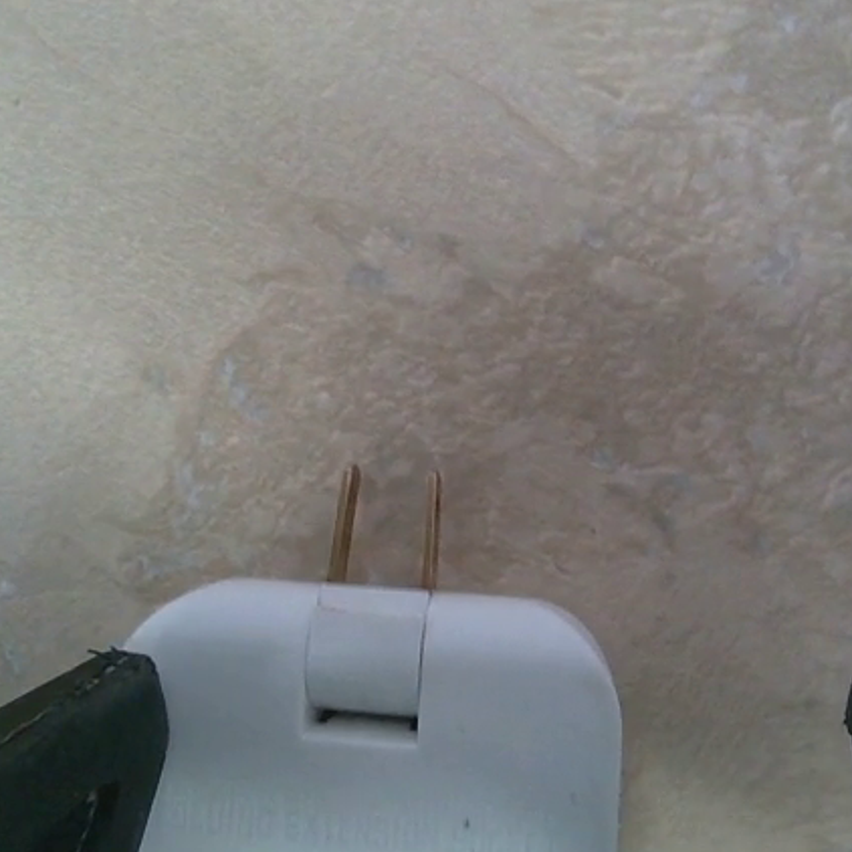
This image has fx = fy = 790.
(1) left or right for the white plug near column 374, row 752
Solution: Left
